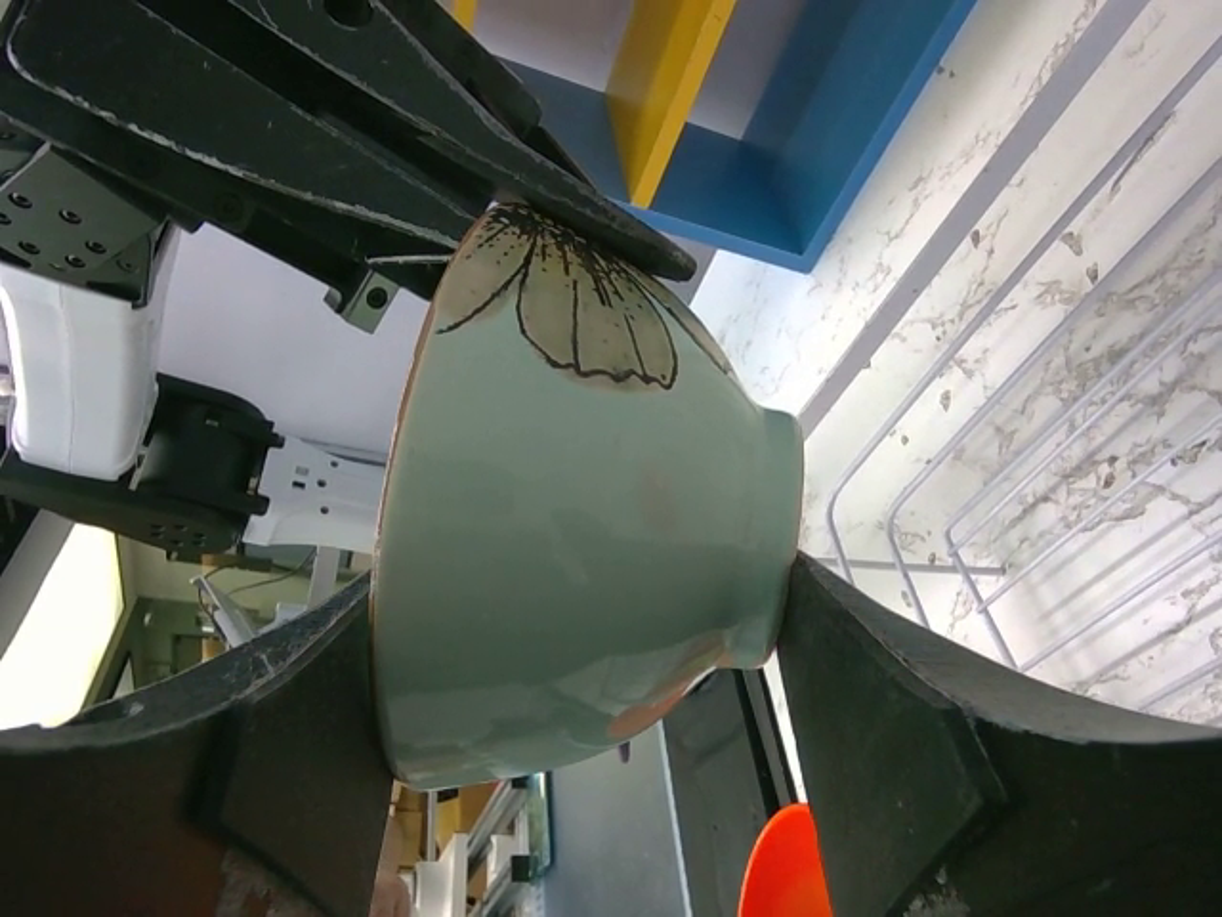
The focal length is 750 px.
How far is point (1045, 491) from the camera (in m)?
0.319
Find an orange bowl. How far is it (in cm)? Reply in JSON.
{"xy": [783, 887], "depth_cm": 29.8}
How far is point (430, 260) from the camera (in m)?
0.174
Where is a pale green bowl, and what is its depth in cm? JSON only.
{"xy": [587, 533], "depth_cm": 10.7}
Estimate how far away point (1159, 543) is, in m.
0.269
